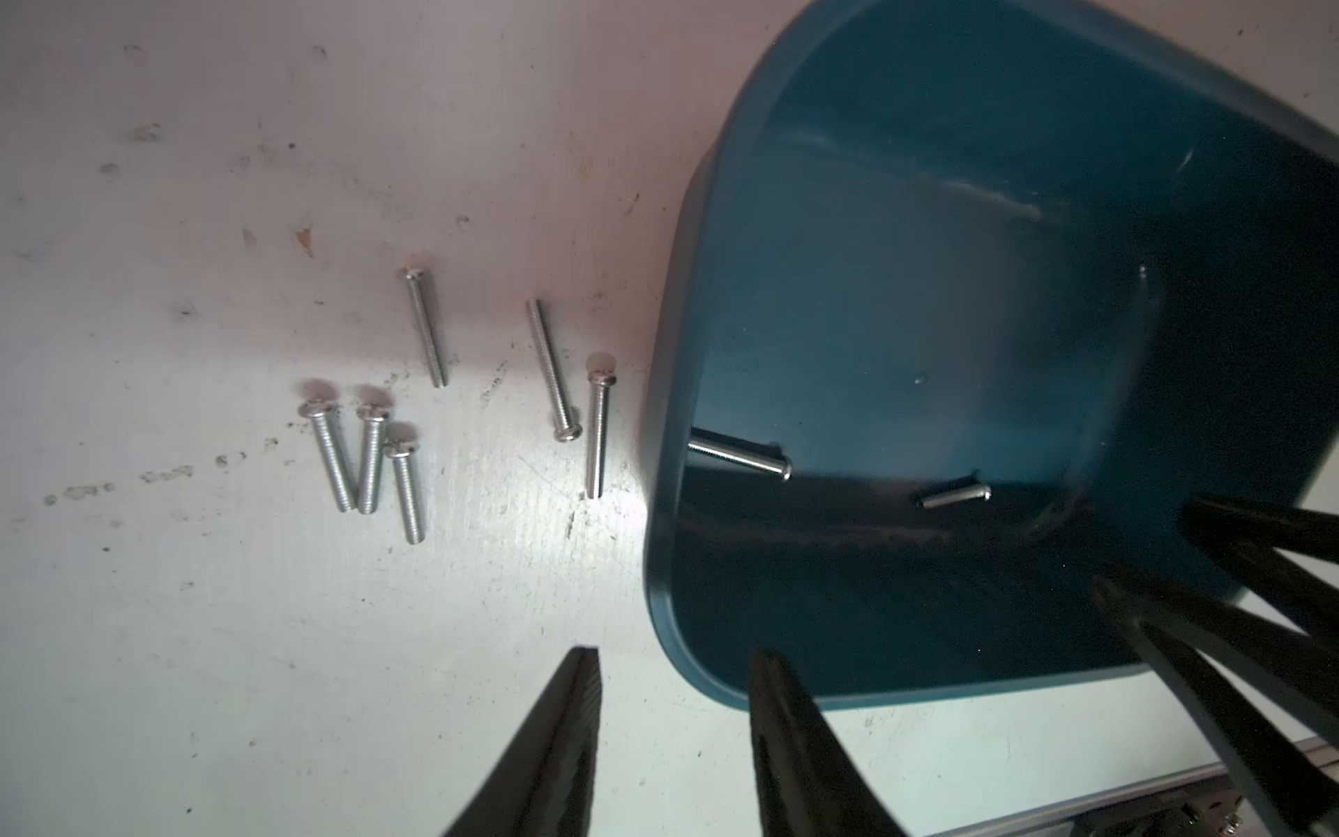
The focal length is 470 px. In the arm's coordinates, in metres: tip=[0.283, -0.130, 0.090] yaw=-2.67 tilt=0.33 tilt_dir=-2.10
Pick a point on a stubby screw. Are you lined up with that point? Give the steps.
Stubby screw: at (374, 413)
Where the gripper would land: (647, 607)
Offset right in the picture ≈ -0.068 m
Offset up in the picture ≈ 0.036 m
Picture right, in the arm's axes = (cos(yaw), sin(yaw)) = (cos(-2.67), sin(-2.67)) = (-0.891, -0.454)
Picture up, in the arm's axes = (-sin(yaw), cos(yaw)) = (0.454, -0.891)
Move = offset right × picture right + offset up × picture up = -0.068 × (-0.891, -0.454) + 0.036 × (0.454, -0.891) = (0.077, -0.001) m
Goal = tip + move = (0.283, -0.130) + (0.077, -0.001) = (0.360, -0.131) m
Length of the move = √(0.077² + (-0.001)²) = 0.077 m
Lined up (within 0.02 m)? 0.077 ≥ 0.02, so no
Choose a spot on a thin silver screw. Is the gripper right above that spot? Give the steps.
Thin silver screw: at (569, 428)
Where the gripper would land: (647, 607)
Offset right in the picture ≈ -0.012 m
Offset up in the picture ≈ 0.025 m
Picture right, in the arm's axes = (cos(yaw), sin(yaw)) = (cos(-2.67), sin(-2.67)) = (-0.891, -0.454)
Picture up, in the arm's axes = (-sin(yaw), cos(yaw)) = (0.454, -0.891)
Move = offset right × picture right + offset up × picture up = -0.012 × (-0.891, -0.454) + 0.025 × (0.454, -0.891) = (0.022, -0.017) m
Goal = tip + move = (0.283, -0.130) + (0.022, -0.017) = (0.305, -0.147) m
Length of the move = √(0.022² + (-0.017)²) = 0.028 m
Lined up (within 0.02 m)? 0.028 ≥ 0.02, so no
